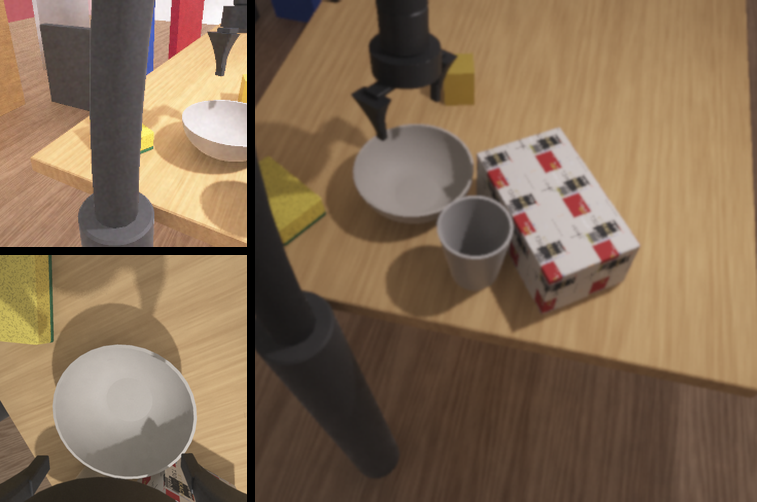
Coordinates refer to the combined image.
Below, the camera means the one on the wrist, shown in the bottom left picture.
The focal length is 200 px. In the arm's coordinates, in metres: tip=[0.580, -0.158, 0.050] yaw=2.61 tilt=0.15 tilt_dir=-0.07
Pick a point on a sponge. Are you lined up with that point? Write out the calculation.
Sponge: at (14, 297)
Spot straight below the gripper: (136, 396)
Gap right in the image: about -0.123 m
Gap up in the image: about 0.112 m
Image right, in the arm's axes = (cos(yaw), sin(yaw)) = (cos(2.61), sin(2.61)) = (-0.862, 0.507)
Image up, in the arm's axes = (-sin(yaw), cos(yaw)) = (-0.507, -0.862)
Move = gap right * image right + gap up * image up = -0.123 * (-0.862, 0.507) + 0.112 * (-0.507, -0.862) = (0.049, -0.159) m
Goal = tip + move = (0.580, -0.158) + (0.049, -0.159) = (0.629, -0.317) m
Length of the move = sqrt(0.049^2 + (-0.159)^2) = 0.166 m
Lined up (within 0.02 m)? 0.166 >= 0.02, so no
